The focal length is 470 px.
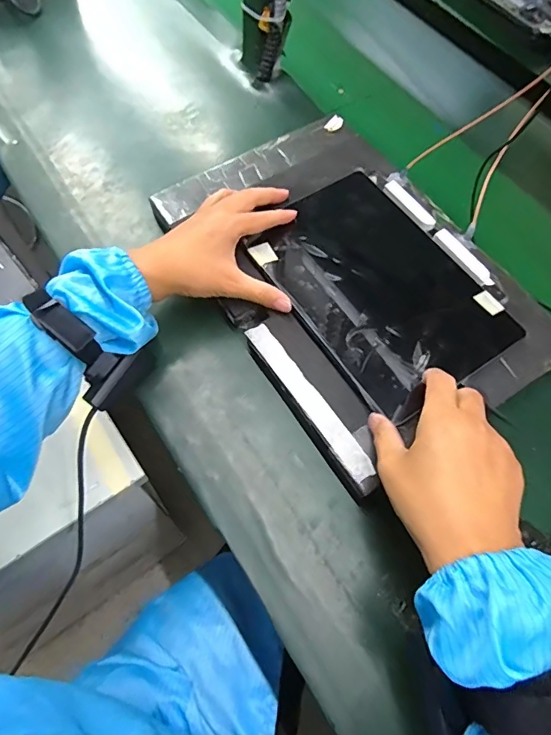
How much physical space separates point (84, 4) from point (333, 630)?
92.2cm

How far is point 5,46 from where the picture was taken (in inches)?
26.29

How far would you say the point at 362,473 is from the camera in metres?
0.388

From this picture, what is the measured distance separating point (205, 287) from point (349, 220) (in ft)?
0.575

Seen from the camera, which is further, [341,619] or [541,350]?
[541,350]

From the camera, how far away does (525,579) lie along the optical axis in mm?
257

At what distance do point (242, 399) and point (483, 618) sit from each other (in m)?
0.261

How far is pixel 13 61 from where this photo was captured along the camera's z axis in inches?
25.71

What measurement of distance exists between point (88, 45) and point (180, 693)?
2.757 feet

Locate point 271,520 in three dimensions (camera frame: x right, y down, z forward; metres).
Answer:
(-0.003, 0.129, 0.391)

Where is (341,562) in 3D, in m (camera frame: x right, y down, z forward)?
(0.054, 0.160, 0.382)

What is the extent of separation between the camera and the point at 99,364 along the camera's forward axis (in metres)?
0.402

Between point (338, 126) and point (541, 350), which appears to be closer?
point (541, 350)

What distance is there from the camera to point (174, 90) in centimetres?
62.6

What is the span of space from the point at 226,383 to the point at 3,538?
0.949 feet

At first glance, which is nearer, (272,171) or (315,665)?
(315,665)

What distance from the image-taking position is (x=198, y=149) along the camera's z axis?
58.4 cm

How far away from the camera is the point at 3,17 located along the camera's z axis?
0.692 meters

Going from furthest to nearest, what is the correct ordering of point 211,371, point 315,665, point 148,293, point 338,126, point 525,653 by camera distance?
point 338,126, point 211,371, point 148,293, point 315,665, point 525,653

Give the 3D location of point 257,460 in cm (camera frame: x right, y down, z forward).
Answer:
(-1.6, 8.3, 41.3)

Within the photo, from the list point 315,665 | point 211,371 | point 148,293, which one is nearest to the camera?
point 315,665

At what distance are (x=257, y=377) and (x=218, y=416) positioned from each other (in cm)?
5.3

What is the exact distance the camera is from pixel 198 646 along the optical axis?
0.505m
